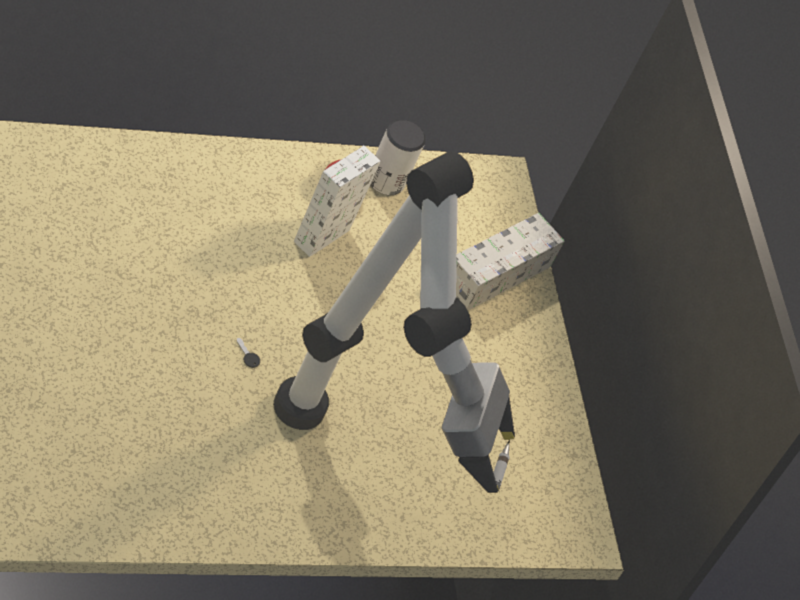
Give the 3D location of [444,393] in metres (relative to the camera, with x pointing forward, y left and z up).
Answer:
(3.948, -0.069, -0.146)

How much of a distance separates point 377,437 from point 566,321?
2.142 feet

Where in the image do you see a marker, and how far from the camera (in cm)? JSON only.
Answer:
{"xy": [501, 464], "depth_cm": 351.9}

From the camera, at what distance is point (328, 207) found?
12.934 feet

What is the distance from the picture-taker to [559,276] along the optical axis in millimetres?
4439

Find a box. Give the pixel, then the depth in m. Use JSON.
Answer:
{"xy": [336, 200], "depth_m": 3.933}

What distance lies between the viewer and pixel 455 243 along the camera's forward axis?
3.353 metres

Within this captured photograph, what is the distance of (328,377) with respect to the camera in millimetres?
3753

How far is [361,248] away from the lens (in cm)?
407.8

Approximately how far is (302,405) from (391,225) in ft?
1.477

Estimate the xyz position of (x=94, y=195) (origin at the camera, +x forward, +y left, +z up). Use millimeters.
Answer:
(3981, 481, 164)

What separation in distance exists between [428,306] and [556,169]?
2.320m

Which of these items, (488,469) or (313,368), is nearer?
(488,469)

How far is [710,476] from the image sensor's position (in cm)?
383.7

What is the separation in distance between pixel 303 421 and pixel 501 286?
0.464 meters

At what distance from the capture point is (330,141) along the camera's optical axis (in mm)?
5461

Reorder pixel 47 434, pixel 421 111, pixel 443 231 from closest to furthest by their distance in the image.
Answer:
pixel 443 231 < pixel 47 434 < pixel 421 111

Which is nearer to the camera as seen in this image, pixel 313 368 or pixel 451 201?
pixel 451 201

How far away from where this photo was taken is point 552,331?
161.05 inches
